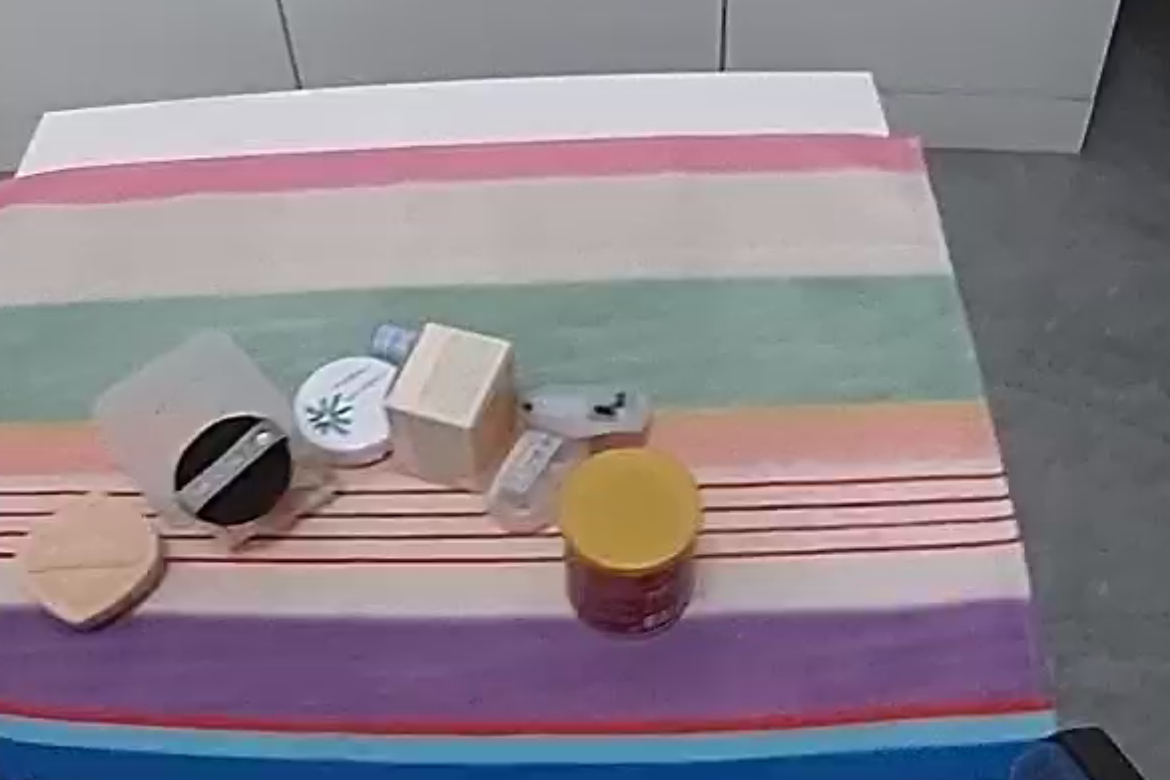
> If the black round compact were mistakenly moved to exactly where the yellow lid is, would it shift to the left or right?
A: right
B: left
A
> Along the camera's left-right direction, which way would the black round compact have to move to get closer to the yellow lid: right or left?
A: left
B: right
B
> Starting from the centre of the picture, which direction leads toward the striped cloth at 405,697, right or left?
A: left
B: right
A
